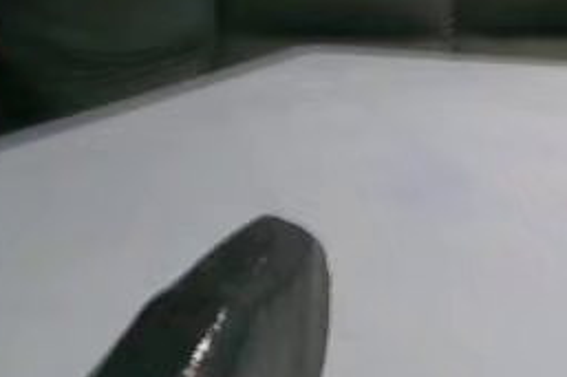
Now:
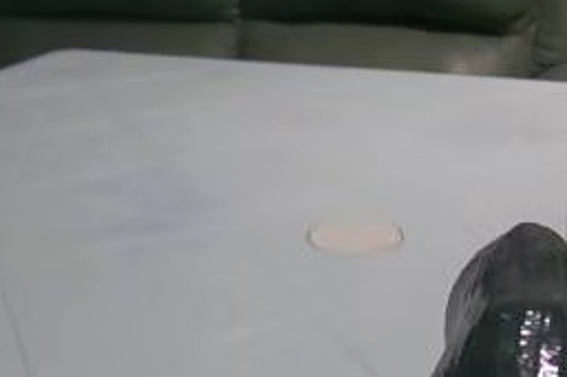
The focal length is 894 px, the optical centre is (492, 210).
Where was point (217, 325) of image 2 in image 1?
[525, 278]
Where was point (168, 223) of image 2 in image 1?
[451, 190]
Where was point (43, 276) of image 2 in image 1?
[345, 229]
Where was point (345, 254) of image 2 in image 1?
out of view
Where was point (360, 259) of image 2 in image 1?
out of view
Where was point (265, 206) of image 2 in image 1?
[541, 178]
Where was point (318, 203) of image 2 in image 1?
out of view
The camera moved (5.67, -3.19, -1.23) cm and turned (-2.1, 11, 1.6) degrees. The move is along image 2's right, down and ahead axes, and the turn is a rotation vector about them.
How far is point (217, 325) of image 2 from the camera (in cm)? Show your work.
In image 1: (525, 278)
Lens distortion: small
Without the rotation = (525, 278) rotated by (2.1, -11, -1.6) degrees = (354, 247)
Shift in x = 354 - 217 = 137 px
Pixels from centre = 354 - 492 = -138 px
Depth = (focal length * move right - pixels from centre * move ahead) / shift = (894 * 5.67 - (-138) * (-1.23)) / 137 = (5068.98 - 169.74) / 137 = 4899.24 / 137 = 35.8 cm
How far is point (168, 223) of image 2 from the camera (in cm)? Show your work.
In image 1: (451, 190)
Lens distortion: small
Without the rotation = (451, 190) rotated by (2.1, -11, -1.6) degrees = (274, 160)
Shift in x = 274 - 168 = 106 px
Pixels from centre = 274 - 492 = -218 px
Depth = (focal length * move right - pixels from centre * move ahead) / shift = (894 * 5.67 - (-218) * (-1.23)) / 106 = (5068.98 - 268.14) / 106 = 4800.84 / 106 = 45.3 cm
